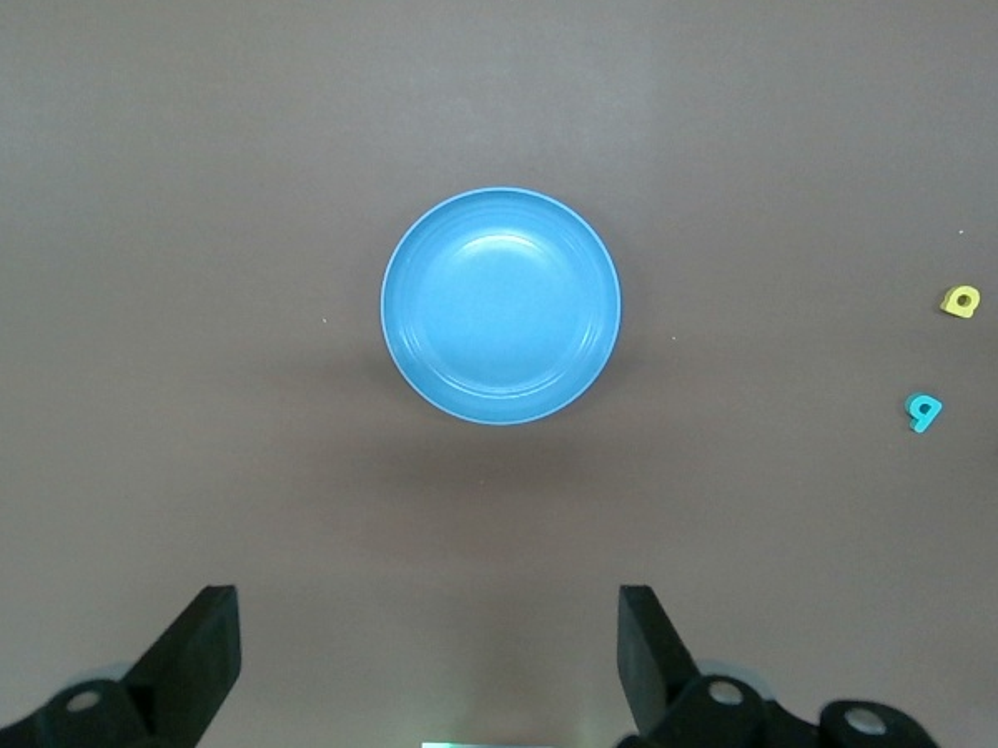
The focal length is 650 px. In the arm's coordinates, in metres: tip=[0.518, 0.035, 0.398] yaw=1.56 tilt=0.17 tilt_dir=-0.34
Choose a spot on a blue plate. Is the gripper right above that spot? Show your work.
Blue plate: pixel (501, 298)
Where the gripper would land: (483, 314)
Offset right in the image ≈ 0.015 m
Offset up in the image ≈ 0.014 m
Image right, in the arm's axes = (cos(yaw), sin(yaw)) = (cos(1.56), sin(1.56)) = (0.011, 1.000)
Image up, in the arm's axes = (-sin(yaw), cos(yaw)) = (-1.000, 0.011)
Move = offset right × image right + offset up × image up = 0.015 × (0.011, 1.000) + 0.014 × (-1.000, 0.011) = (-0.014, 0.015) m
Target = tip + move = (0.518, 0.035) + (-0.014, 0.015) = (0.504, 0.050) m
Length of the move = √((-0.014)² + 0.015²) = 0.021 m
Lined up (within 0.02 m)? 0.021 ≥ 0.02, so no
